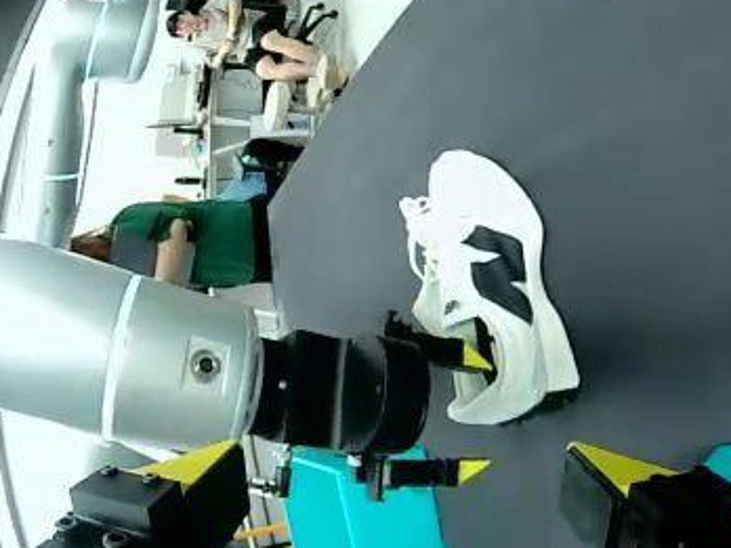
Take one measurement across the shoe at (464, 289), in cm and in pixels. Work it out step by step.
Real size ≈ 12.9 cm
Edges: (414, 302), (541, 271)
Apparent size = √((541 - 414)² + (302 - 271)²) = 131 px
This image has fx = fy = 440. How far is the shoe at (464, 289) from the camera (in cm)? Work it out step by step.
Depth = focal length · real size / apparent size = 440 · 12.9 / 131 = 43.3 cm
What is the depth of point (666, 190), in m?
0.307
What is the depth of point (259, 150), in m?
2.607
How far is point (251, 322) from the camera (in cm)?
23.5
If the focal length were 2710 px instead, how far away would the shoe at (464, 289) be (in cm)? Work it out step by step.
Depth = focal length · real size / apparent size = 2710 · 12.9 / 131 = 266.9 cm
